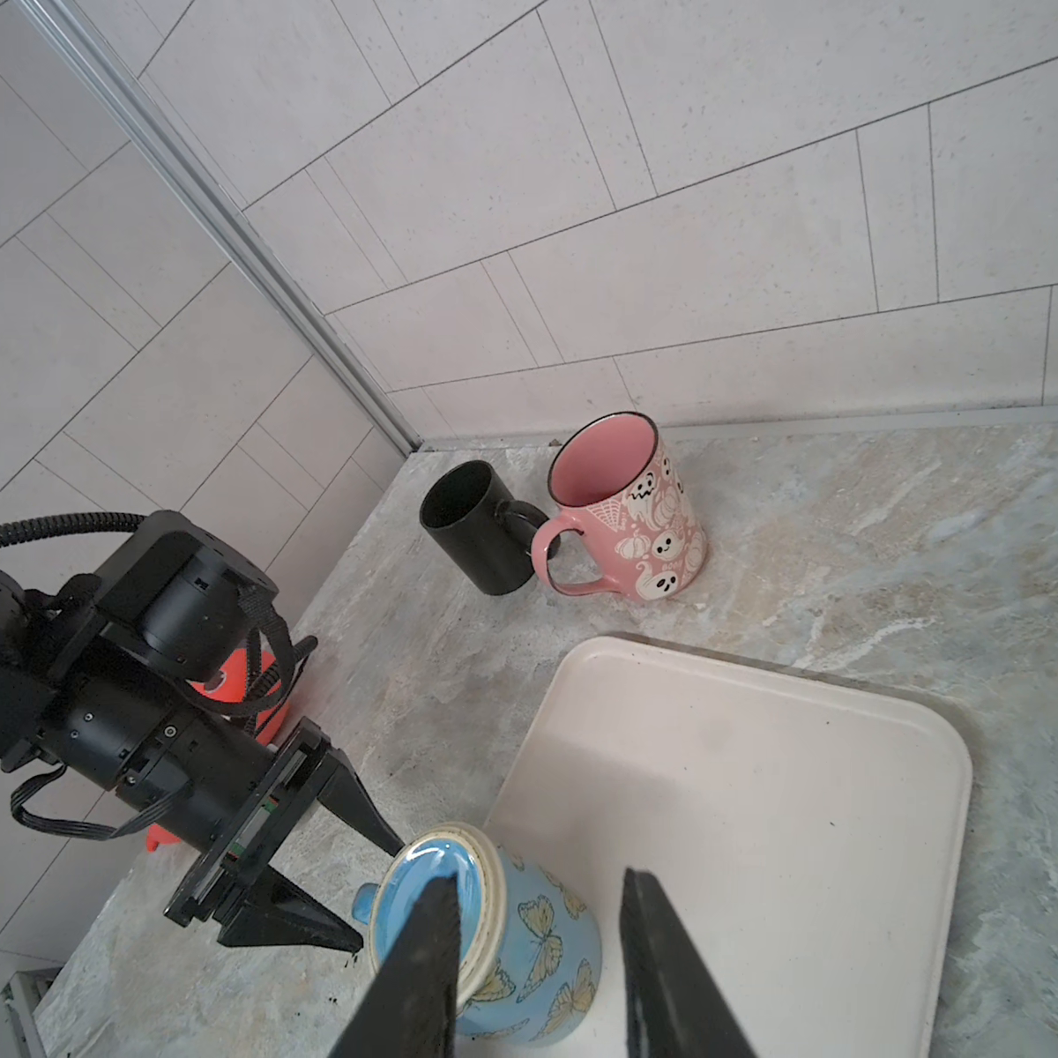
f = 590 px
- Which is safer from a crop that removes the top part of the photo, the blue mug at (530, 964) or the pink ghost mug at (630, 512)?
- the blue mug
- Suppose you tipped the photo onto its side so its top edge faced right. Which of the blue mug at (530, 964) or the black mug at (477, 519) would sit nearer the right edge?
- the black mug
